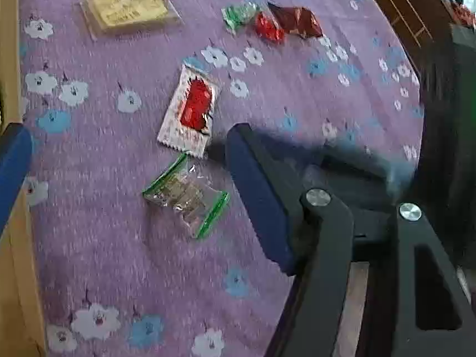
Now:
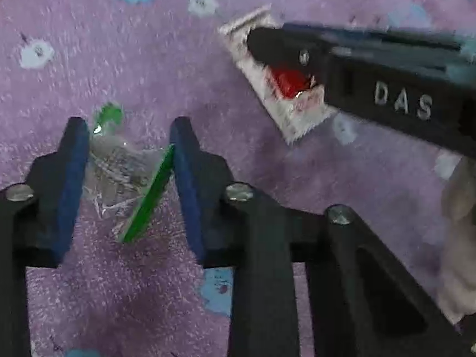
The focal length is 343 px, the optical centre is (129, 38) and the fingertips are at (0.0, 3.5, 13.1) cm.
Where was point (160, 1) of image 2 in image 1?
[212, 79]
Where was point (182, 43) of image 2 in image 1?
[224, 117]
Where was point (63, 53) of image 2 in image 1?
[148, 105]
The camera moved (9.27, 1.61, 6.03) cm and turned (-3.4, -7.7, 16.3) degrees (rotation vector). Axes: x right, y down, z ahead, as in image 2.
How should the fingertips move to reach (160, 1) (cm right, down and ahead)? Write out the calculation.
Same point in image 1: (212, 79)
Lens distortion: small
Corrected for the turn = (212, 79) rotated by (3.4, 7.7, -16.3) degrees = (268, 27)
Shift in x = 268 - 160 = 108 px
Pixels from centre = 268 - 129 = 139 px
Depth = (focal length · move right - pixels from centre · move ahead) / shift = (343 · 9.27 - 139 · 6.03) / 108 = (3179.61 - 838.17) / 108 = 2341.44 / 108 = 21.7 cm
Right of the camera = (x - centre x) · depth / focal length = (160 - 129) · 21.7 / 343 = 2.0 cm
Down from the camera = (y - centre y) · depth / focal length = (1 - 38) · 21.7 / 343 = -2.3 cm
From the fingertips = (right, down, depth) - fingertips = (2.0, -2.3, 21.7) - (0.0, 3.5, 13.1) = (2.0, -5.8, 8.6) cm
Between the fingers? no
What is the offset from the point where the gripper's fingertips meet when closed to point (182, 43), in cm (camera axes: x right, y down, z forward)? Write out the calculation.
Same point in image 1: (224, 117)
Lens distortion: small
Corrected for the turn = (224, 117) rotated by (3.4, 7.7, -16.3) degrees = (291, 62)
Shift in x = 291 - 182 = 109 px
Pixels from centre = 291 - 129 = 162 px
Depth = (focal length · move right - pixels from centre · move ahead) / shift = (343 · 9.27 - 162 · 6.03) / 109 = (3179.61 - 976.86) / 109 = 2202.75 / 109 = 20.2 cm
Right of the camera = (x - centre x) · depth / focal length = (182 - 129) · 20.2 / 343 = 3.1 cm
Down from the camera = (y - centre y) · depth / focal length = (43 - 38) · 20.2 / 343 = 0.3 cm
From the fingertips = (right, down, depth) - fingertips = (3.1, 0.3, 20.2) - (0.0, 3.5, 13.1) = (3.1, -3.2, 7.1) cm
Between the fingers? no
